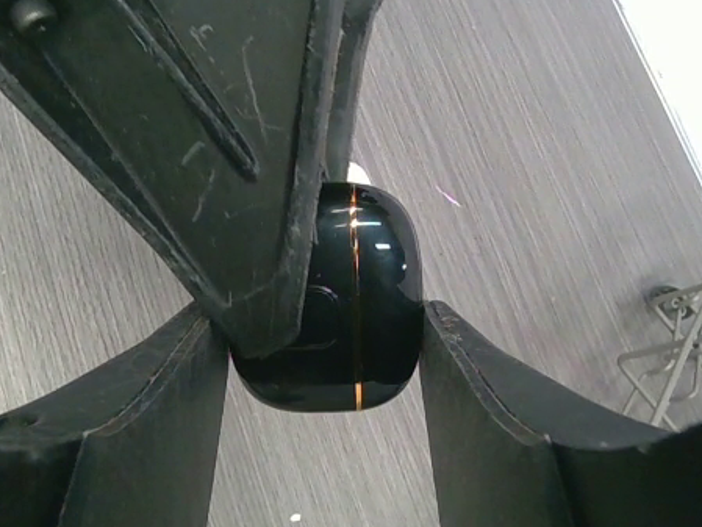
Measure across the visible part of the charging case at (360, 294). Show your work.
Real span ~ 5.1 cm
Edge pixels: (297, 412), (404, 212)
Span in pixels = sqrt((404 - 297)**2 + (412 - 212)**2) = 227 px
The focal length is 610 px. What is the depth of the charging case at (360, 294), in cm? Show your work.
Depth = focal length * real span / span in pixels = 610 * 5.1 / 227 = 13.7 cm
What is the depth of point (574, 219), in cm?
49.9
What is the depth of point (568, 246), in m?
0.48
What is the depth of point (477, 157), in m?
0.47
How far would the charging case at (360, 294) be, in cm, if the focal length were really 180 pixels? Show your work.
Depth = focal length * real span / span in pixels = 180 * 5.1 / 227 = 4.0 cm
